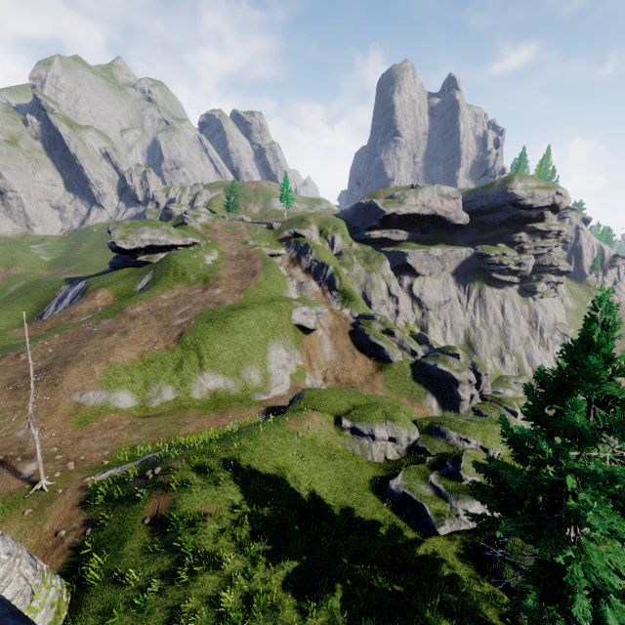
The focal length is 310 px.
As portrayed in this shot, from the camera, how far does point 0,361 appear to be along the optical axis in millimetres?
26359

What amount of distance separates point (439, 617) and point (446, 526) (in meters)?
3.82

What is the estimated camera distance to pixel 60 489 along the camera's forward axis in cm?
1543

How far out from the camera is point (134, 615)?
1041 cm

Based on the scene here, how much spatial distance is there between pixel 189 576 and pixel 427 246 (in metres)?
69.4

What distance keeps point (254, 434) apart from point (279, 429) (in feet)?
6.32

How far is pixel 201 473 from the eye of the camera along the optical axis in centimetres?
1448

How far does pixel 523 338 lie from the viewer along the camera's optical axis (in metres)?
66.9

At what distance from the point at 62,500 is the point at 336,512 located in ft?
43.0

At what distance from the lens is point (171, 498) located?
1354cm

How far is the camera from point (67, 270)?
6569 cm

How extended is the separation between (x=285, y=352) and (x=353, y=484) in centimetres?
1692

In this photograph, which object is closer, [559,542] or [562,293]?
[559,542]

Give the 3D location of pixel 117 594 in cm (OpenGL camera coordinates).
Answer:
(-686, -992, -1100)

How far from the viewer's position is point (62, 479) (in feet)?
53.1

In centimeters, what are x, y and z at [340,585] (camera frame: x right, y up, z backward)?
(106, -1035, -1185)

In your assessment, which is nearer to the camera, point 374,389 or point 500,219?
point 374,389

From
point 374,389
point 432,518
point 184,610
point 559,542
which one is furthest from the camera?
point 374,389

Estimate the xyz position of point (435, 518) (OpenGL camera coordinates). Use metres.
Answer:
(5.82, -9.76, -14.84)

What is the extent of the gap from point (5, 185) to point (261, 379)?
9692cm

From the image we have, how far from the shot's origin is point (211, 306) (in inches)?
1315

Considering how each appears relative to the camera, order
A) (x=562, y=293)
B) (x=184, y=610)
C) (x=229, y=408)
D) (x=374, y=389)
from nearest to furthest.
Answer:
(x=184, y=610) < (x=229, y=408) < (x=374, y=389) < (x=562, y=293)

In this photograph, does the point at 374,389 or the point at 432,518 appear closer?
the point at 432,518
